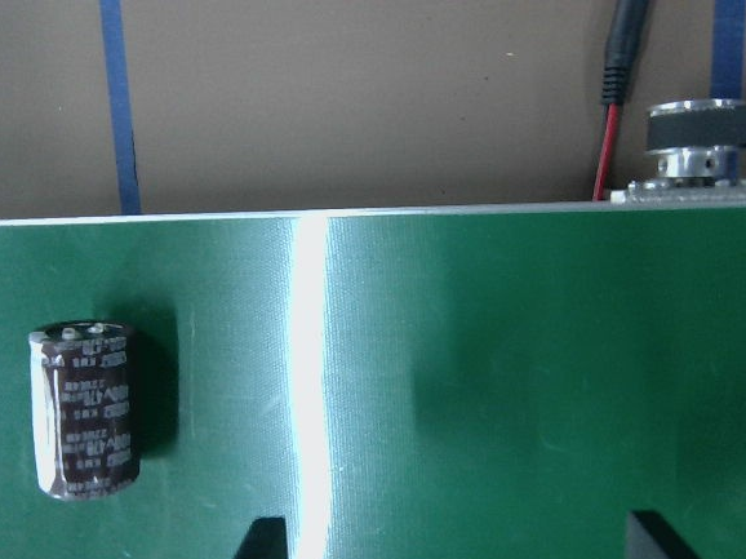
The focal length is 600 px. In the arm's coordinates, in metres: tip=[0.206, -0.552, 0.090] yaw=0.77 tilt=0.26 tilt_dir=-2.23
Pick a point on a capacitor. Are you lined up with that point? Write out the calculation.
Capacitor: at (79, 358)
Going straight down, the gripper lands at: (467, 493)
Offset right in the image ≈ -0.115 m
Offset up in the image ≈ 0.042 m
Image right, in the arm's axes = (cos(yaw), sin(yaw)) = (cos(0.77), sin(0.77)) = (0.718, 0.696)
Image up, in the arm's axes = (-sin(yaw), cos(yaw)) = (-0.696, 0.718)
Move = offset right × image right + offset up × image up = -0.115 × (0.718, 0.696) + 0.042 × (-0.696, 0.718) = (-0.112, -0.050) m
Target = tip + move = (0.206, -0.552) + (-0.112, -0.050) = (0.094, -0.602) m
Distance to move = √((-0.112)² + (-0.050)²) = 0.123 m
Lined up (within 0.02 m)? 0.123 ≥ 0.02, so no
